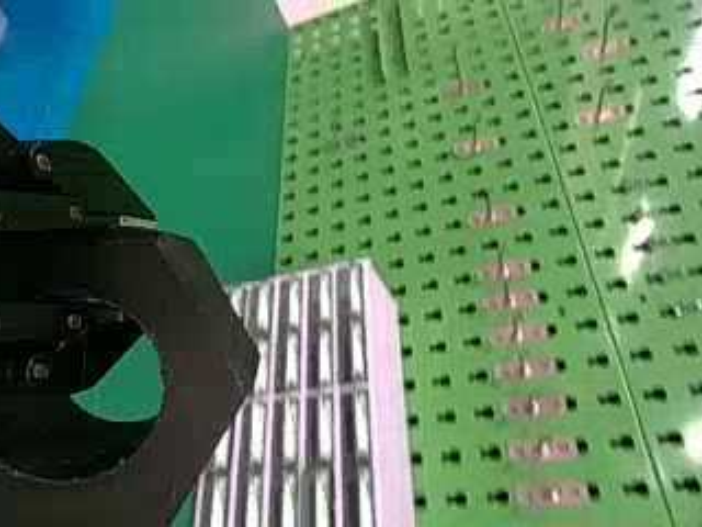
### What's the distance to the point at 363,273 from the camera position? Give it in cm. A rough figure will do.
Estimated at 60 cm.

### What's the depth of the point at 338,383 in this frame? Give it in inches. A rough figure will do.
That's 21 in.

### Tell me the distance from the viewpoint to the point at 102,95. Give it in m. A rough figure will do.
Looks like 0.53 m.

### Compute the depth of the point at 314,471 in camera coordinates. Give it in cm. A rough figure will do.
The camera is 50 cm from the point at 314,471.

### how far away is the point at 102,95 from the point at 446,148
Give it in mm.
Around 553 mm.

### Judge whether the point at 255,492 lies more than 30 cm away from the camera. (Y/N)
Y

